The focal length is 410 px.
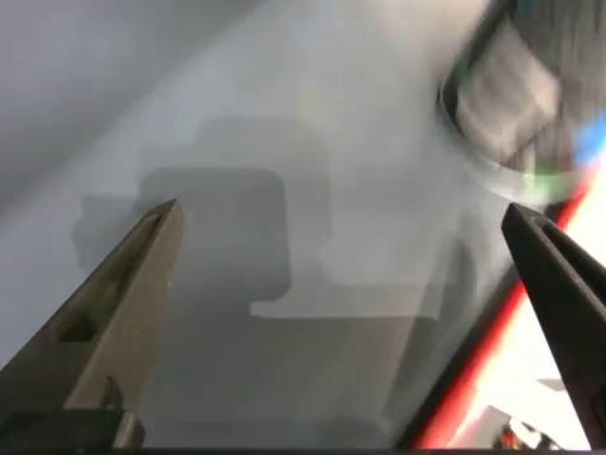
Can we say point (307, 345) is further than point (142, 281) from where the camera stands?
Yes

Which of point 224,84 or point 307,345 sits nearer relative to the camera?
point 307,345

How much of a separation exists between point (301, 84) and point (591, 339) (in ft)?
0.398

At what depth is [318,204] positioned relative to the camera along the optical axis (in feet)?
0.452

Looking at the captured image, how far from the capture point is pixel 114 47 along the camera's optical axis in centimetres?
15.8

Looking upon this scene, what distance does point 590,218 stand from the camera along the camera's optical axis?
0.494 ft

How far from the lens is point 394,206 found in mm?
138

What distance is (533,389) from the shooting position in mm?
131

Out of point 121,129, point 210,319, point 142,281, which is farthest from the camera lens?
point 121,129

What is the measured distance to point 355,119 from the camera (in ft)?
0.492

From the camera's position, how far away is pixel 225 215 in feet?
0.445

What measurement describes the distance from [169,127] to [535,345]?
0.146 metres

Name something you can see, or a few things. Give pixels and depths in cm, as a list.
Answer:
- can [505, 114]: 12.2 cm

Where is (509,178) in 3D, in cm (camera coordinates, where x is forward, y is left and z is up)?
(14.2, -7.3, 1.7)

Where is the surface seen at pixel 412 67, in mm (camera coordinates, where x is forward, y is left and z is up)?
(159, -43, 62)

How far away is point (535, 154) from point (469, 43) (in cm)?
4.3

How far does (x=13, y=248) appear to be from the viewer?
0.130m

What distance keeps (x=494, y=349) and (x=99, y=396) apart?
0.114 meters
